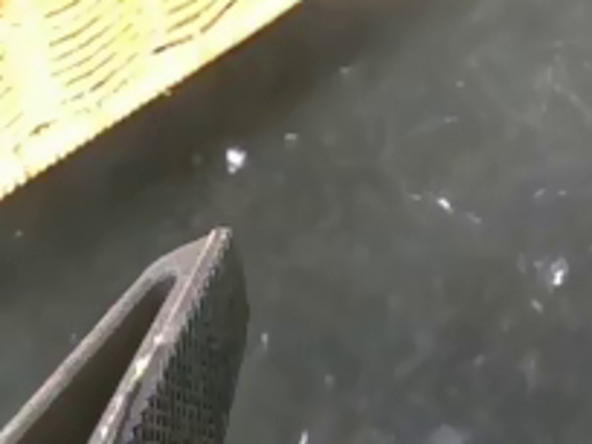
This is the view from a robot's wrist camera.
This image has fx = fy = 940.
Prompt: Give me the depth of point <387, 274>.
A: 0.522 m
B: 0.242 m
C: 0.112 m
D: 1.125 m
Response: B

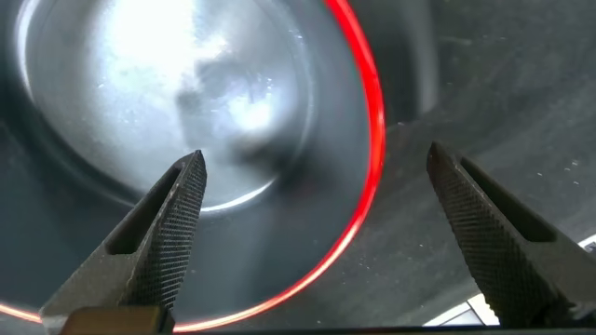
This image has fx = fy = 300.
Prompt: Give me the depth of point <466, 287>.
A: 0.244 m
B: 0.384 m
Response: A

